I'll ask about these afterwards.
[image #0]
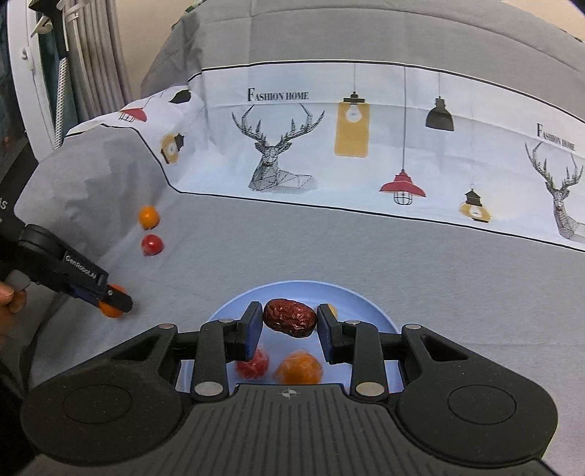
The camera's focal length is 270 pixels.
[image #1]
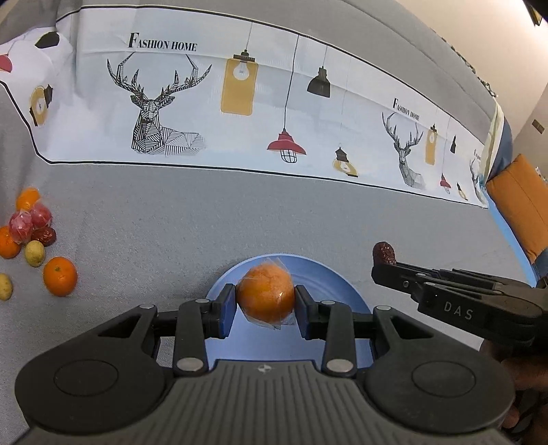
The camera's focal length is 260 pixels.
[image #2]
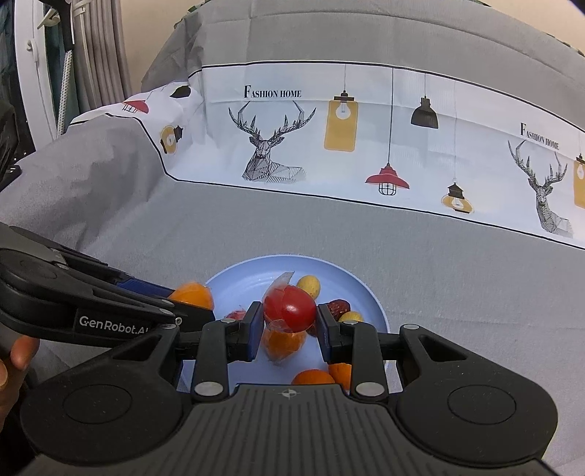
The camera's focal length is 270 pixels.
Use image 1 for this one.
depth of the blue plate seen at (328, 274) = 11.5 inches
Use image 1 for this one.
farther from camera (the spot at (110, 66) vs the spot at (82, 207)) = The spot at (110, 66)
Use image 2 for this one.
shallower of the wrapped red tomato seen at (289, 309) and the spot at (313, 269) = The wrapped red tomato seen at (289, 309)
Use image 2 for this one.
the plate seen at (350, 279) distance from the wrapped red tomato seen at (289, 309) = 6.4 inches
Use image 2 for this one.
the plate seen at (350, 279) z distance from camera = 11.3 inches
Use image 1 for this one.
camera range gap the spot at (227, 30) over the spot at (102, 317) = 6.5 inches
